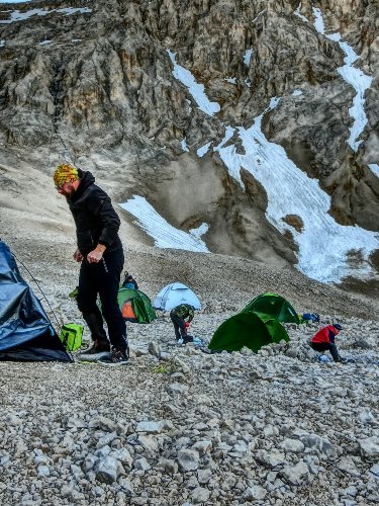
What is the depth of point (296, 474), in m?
3.176
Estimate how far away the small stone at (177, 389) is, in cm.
482.6
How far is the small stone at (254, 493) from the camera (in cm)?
297.1
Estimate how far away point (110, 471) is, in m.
3.131
